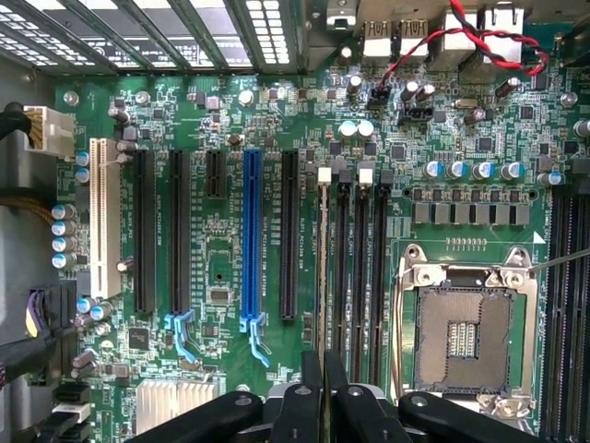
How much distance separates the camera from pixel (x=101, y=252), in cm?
19.6
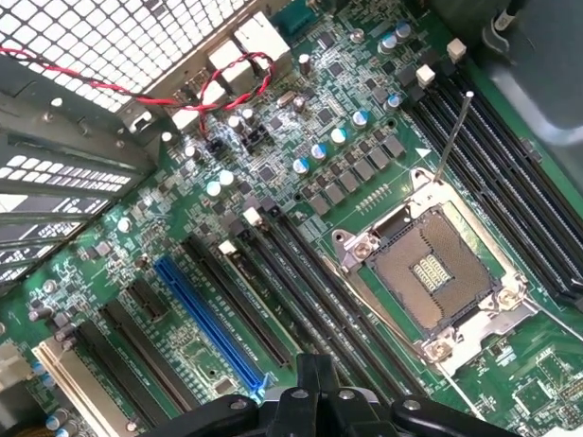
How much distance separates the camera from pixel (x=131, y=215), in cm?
21.8
